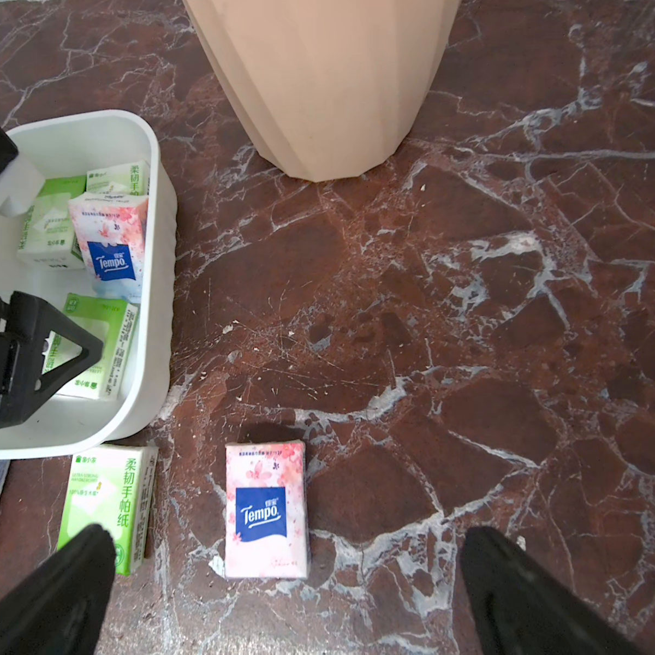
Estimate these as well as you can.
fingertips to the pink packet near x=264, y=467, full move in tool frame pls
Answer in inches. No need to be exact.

1 in to the left, 4 in down, 5 in forward.

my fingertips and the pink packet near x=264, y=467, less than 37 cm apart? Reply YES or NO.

YES.

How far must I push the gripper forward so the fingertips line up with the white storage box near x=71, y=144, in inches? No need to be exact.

Around 11 in.

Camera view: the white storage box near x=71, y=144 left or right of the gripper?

Left.

